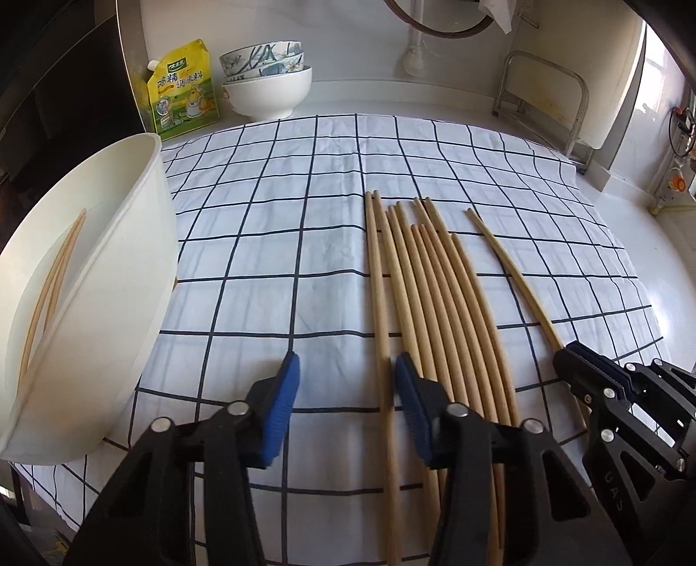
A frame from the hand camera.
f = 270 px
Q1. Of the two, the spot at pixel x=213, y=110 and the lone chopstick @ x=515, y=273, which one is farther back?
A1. the spot at pixel x=213, y=110

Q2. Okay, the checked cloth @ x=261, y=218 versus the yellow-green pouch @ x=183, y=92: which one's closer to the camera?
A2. the checked cloth

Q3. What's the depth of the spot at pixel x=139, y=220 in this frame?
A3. about 9.1 centimetres

